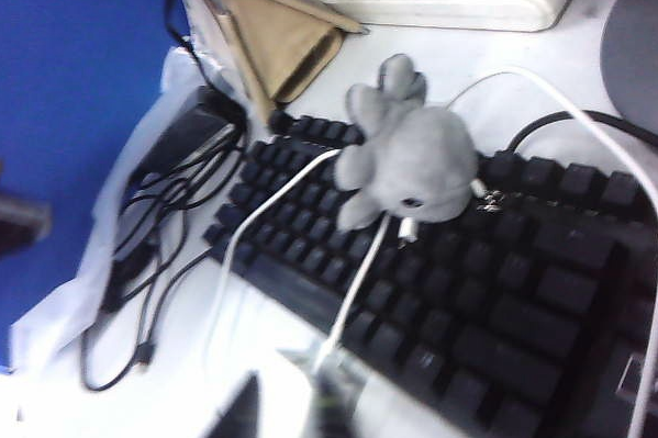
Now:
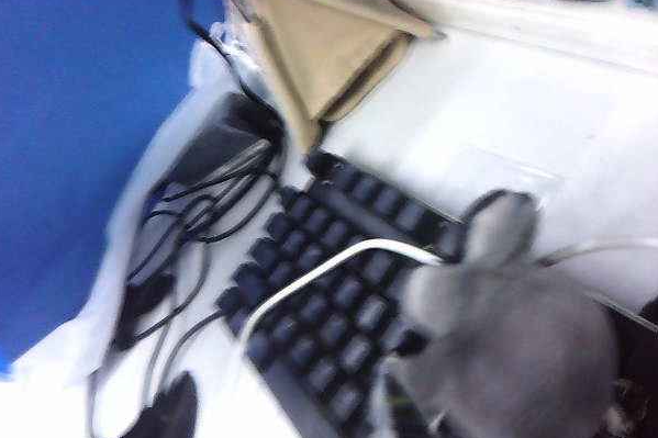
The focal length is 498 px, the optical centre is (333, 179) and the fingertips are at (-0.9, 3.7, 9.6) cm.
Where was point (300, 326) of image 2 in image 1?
[275, 227]
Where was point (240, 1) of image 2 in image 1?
out of view
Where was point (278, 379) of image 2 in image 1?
[261, 266]
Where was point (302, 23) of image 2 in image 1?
[262, 18]
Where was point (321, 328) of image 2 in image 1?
[291, 223]
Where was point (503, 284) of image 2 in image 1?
[405, 108]
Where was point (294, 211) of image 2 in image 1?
[264, 155]
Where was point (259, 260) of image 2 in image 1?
[238, 197]
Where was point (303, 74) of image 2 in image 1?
[264, 59]
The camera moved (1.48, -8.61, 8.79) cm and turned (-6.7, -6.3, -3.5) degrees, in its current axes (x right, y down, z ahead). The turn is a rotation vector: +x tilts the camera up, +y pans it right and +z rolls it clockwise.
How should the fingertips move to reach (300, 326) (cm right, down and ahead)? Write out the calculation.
Same point in image 1: (275, 227)
Lens distortion: small
Corrected for the turn = (275, 227) rotated by (6.7, 6.3, 3.5) degrees = (329, 167)
Disparity in y = 167 - 326 = -159 px
Pixels from centre = 167 - 179 = -12 px
Depth = (focal length * move down - pixels from centre * move ahead) / disparity = (498 * (-8.61) - (-12) * 8.79) / (-159) = (-4287.78 - (-105.48)) / (-159) = -4182.3 / (-159) = 26.3 cm
Right of the camera = (x - centre x) * depth / focal length = (300 - 333) * 26.3 / 498 = -1.7 cm
Down from the camera = (y - centre y) * depth / focal length = (326 - 179) * 26.3 / 498 = 7.8 cm
Offset = (right, down, depth) - fingertips = (-1.7, 7.8, 26.3) - (-0.9, 3.7, 9.6) = (-0.8, 4.1, 16.7) cm
Between the fingers? no
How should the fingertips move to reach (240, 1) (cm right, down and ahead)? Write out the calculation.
Same point in image 1: out of view, so can't triangulate
Depth ~ 29.0 cm
Right of the camera = (x - centre x) * depth / focal length = (240 - 333) * 29.0 / 498 = -5.4 cm
Down from the camera = (y - centre y) * depth / focal length = (1 - 179) * 29.0 / 498 = -10.4 cm
Offset = (right, down, depth) - fingertips = (-5.4, -10.4, 29.0) - (-0.9, 3.7, 9.6) = (-4.5, -14.1, 19.4) cm
Between the fingers? no
